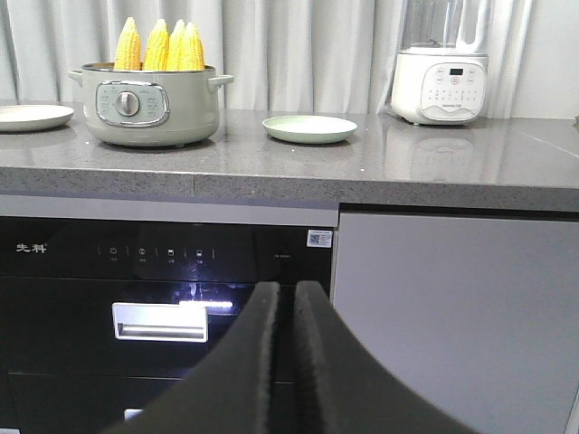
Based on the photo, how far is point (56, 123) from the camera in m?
0.919

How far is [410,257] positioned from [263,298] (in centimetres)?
67.8

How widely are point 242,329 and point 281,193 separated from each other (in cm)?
62.7

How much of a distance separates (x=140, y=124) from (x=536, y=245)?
2.207 feet

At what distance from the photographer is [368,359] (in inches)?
3.10

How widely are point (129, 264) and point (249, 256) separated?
0.667 ft

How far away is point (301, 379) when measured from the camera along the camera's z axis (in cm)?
8.4

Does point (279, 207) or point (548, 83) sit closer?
point (279, 207)

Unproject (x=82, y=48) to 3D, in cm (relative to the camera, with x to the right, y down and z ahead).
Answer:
(-57.4, -43.4, 126.0)

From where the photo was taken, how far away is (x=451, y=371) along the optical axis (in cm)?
81.0

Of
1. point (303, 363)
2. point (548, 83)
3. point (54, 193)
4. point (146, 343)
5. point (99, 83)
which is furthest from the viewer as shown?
point (548, 83)

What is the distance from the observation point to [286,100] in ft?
4.249

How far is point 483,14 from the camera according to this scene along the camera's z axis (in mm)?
1008

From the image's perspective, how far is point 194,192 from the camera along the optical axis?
687 mm

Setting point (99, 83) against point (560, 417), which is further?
point (560, 417)

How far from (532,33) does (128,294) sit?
1.159 metres

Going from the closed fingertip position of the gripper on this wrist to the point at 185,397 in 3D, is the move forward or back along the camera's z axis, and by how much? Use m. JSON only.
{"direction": "back", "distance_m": 0.067}

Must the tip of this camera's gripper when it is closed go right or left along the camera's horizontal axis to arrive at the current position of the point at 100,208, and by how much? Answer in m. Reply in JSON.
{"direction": "left", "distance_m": 0.301}

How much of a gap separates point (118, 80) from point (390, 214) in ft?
1.639

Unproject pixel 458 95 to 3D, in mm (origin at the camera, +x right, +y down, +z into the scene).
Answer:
(389, -251, 1040)

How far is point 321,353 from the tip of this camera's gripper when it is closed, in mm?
63

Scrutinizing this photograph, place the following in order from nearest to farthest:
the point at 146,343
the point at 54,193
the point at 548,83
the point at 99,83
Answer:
the point at 54,193, the point at 99,83, the point at 146,343, the point at 548,83

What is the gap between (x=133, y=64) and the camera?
2.942 ft

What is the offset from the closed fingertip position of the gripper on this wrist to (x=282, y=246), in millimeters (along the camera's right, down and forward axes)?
(-11, 41, 621)

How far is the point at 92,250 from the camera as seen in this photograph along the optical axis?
757 millimetres

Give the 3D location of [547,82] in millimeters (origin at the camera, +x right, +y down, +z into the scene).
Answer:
(698, -328, 1223)

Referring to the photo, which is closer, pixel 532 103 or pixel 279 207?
pixel 279 207
